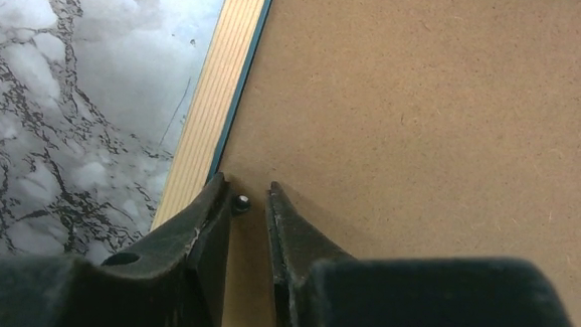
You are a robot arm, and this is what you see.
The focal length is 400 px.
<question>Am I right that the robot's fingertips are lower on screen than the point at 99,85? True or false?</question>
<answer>True.</answer>
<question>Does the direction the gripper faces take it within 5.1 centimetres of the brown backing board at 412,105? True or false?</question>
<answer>False.</answer>
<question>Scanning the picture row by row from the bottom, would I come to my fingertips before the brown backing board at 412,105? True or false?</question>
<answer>True.</answer>
